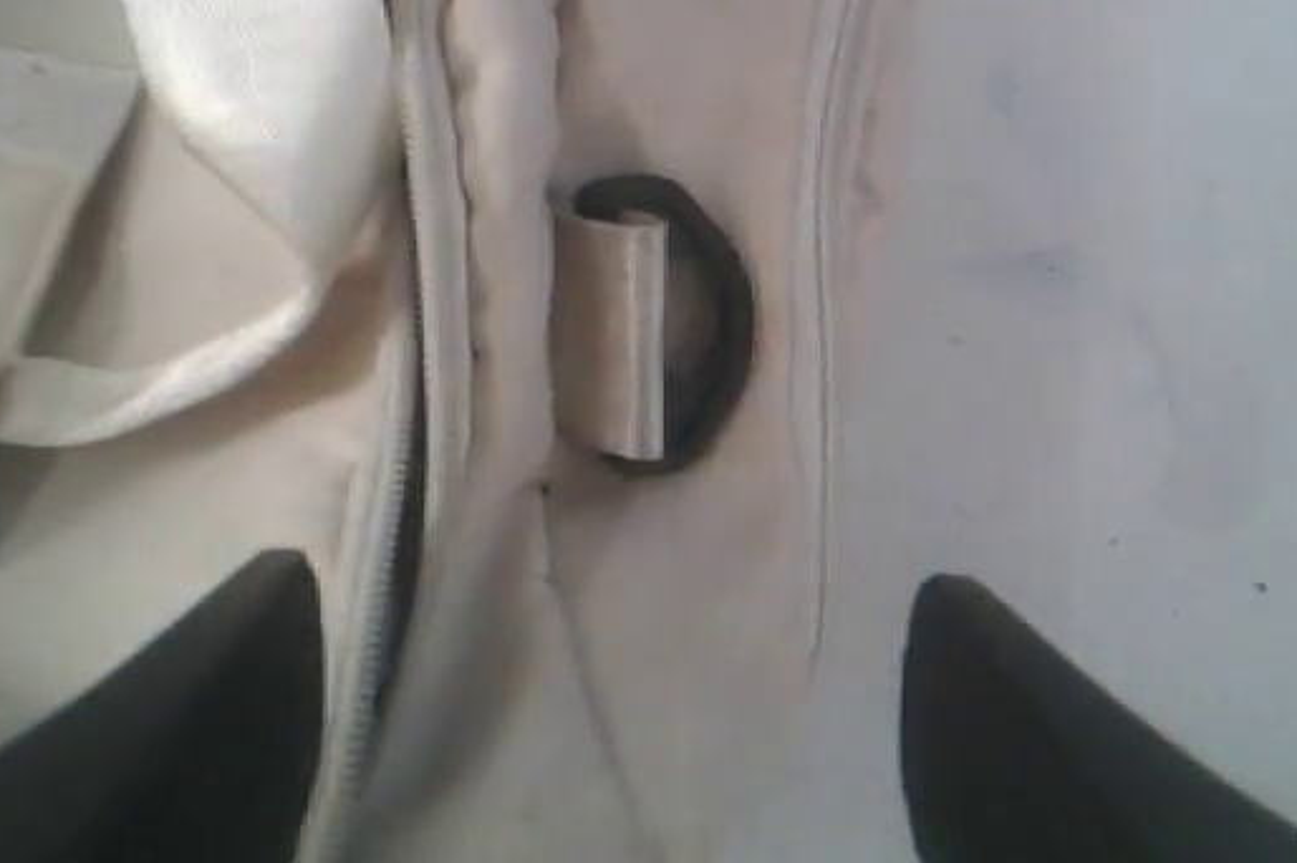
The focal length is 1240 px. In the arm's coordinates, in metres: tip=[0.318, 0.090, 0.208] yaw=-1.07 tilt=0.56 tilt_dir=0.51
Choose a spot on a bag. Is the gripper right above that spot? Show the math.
Bag: at (339, 177)
Going straight down, the gripper lands at: (607, 623)
Gap right in the picture ≈ -0.043 m
Gap up in the picture ≈ 0.071 m
Picture right, in the arm's axes = (cos(yaw), sin(yaw)) = (cos(-1.07), sin(-1.07)) = (0.480, -0.877)
Picture up, in the arm's axes = (-sin(yaw), cos(yaw)) = (0.877, 0.480)
Move = gap right * picture right + gap up * picture up = -0.043 * (0.480, -0.877) + 0.071 * (0.877, 0.480) = (0.042, 0.072) m
New position = tip + move = (0.318, 0.090) + (0.042, 0.072) = (0.360, 0.162) m
Length of the move = sqrt(0.042^2 + 0.072^2) = 0.083 m
Lined up (within 0.02 m)? 0.083 >= 0.02, so no
